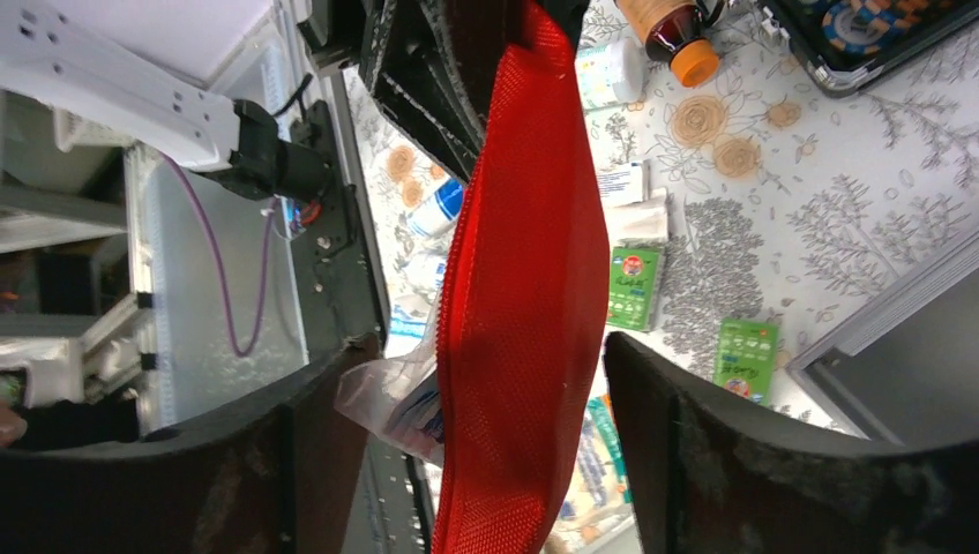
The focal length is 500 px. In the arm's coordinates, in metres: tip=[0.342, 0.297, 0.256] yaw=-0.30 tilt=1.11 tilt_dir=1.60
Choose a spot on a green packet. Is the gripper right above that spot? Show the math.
Green packet: at (749, 337)
Spot straight below the gripper: (689, 346)
Offset right in the image: about 0.042 m
Offset up in the image: about 0.004 m
Image right, in the arm's axes = (cos(yaw), sin(yaw)) = (cos(-0.30), sin(-0.30)) = (0.955, -0.296)
Image up, in the arm's axes = (-sin(yaw), cos(yaw)) = (0.296, 0.955)
Move = offset right * image right + offset up * image up = 0.042 * (0.955, -0.296) + 0.004 * (0.296, 0.955) = (0.041, -0.009) m
New position = tip + move = (0.342, 0.297) + (0.041, -0.009) = (0.383, 0.288) m
Distance to move = sqrt(0.041^2 + (-0.009)^2) = 0.042 m
Lined up (within 0.02 m)? 0.042 >= 0.02, so no
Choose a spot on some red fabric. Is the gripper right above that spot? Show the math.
Red fabric: at (524, 293)
Spot straight below the gripper: (689, 346)
Offset right in the image: about 0.027 m (measured parallel to the ground, though from here the point appears left of the landing spot)
Offset up in the image: about 0.010 m
Image right, in the arm's axes = (cos(yaw), sin(yaw)) = (cos(-0.30), sin(-0.30)) = (0.955, -0.296)
Image up, in the arm's axes = (-sin(yaw), cos(yaw)) = (0.296, 0.955)
Move = offset right * image right + offset up * image up = 0.027 * (0.955, -0.296) + 0.010 * (0.296, 0.955) = (0.029, 0.002) m
New position = tip + move = (0.342, 0.297) + (0.029, 0.002) = (0.371, 0.299) m
Distance to move = sqrt(0.029^2 + 0.002^2) = 0.029 m
Lined up (within 0.02 m)? 0.029 >= 0.02, so no
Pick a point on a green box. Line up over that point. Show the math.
Green box: at (634, 276)
Spot straight below the gripper: (689, 346)
Offset right in the image: about -0.033 m
Offset up in the image: about 0.052 m
Image right, in the arm's axes = (cos(yaw), sin(yaw)) = (cos(-0.30), sin(-0.30)) = (0.955, -0.296)
Image up, in the arm's axes = (-sin(yaw), cos(yaw)) = (0.296, 0.955)
Move = offset right * image right + offset up * image up = -0.033 * (0.955, -0.296) + 0.052 * (0.296, 0.955) = (-0.016, 0.059) m
New position = tip + move = (0.342, 0.297) + (-0.016, 0.059) = (0.326, 0.356) m
Distance to move = sqrt((-0.016)^2 + 0.059^2) = 0.061 m
Lined up to begin with (within 0.02 m)? 0.061 >= 0.02, so no
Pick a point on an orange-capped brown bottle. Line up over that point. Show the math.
Orange-capped brown bottle: at (678, 49)
Spot straight below the gripper: (689, 346)
Offset right in the image: about 0.014 m (measured parallel to the ground, though from here the point appears left of the landing spot)
Offset up in the image: about 0.205 m
Image right, in the arm's axes = (cos(yaw), sin(yaw)) = (cos(-0.30), sin(-0.30)) = (0.955, -0.296)
Image up, in the arm's axes = (-sin(yaw), cos(yaw)) = (0.296, 0.955)
Move = offset right * image right + offset up * image up = 0.014 * (0.955, -0.296) + 0.205 * (0.296, 0.955) = (0.074, 0.192) m
New position = tip + move = (0.342, 0.297) + (0.074, 0.192) = (0.416, 0.489) m
Distance to move = sqrt(0.074^2 + 0.192^2) = 0.206 m
Lined up to begin with (within 0.02 m)? 0.206 >= 0.02, so no
